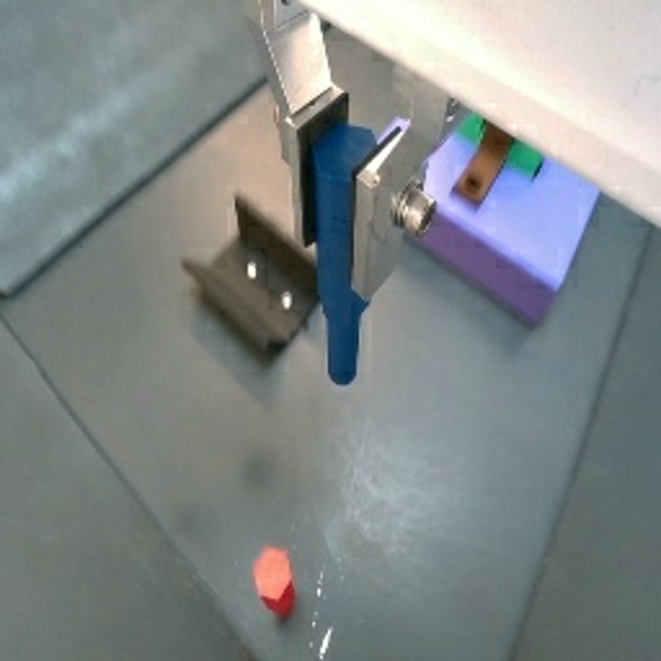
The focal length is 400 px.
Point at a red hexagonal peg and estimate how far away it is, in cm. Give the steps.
Pixel: (274, 579)
Edge pixels: (256, 582), (293, 582)
Size in pixels = 293 - 256 = 37 px
Actual size ≈ 2.1 cm
Depth = focal length × actual size / size in pixels = 400 × 2.1 / 37 = 22.7 cm
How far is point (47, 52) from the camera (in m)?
0.46
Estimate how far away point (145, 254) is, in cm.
47.1
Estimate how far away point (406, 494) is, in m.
0.36
